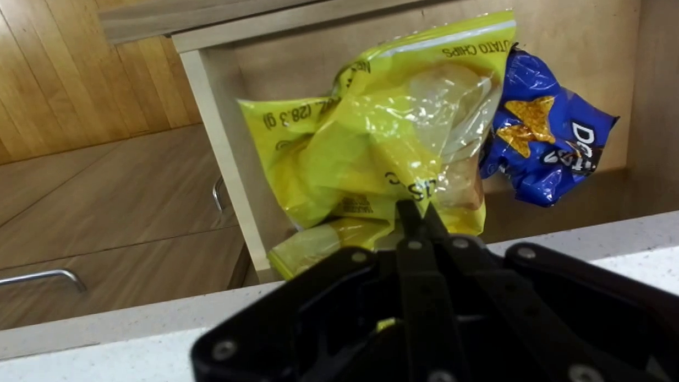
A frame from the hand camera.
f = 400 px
What's the range from the camera to the bag @ <349, 151>? It's about 5.8 in away.
What's the range from the camera to the spot at <371, 269>? It's about 4.7 in away.
What's the range from the camera to the spot at <630, 193>? It's about 14.8 in away.
What's the range from the camera to the spot at <640, 186>? It's about 14.3 in away.
What's the range from the camera to the spot at <624, 189>? It's about 15.0 in away.
What's the range from the camera to the spot at <103, 69>? It's about 42.1 in away.
Compared with the spot at <147, 107>, is the spot at <466, 141> farther from the camera? (yes/no) no
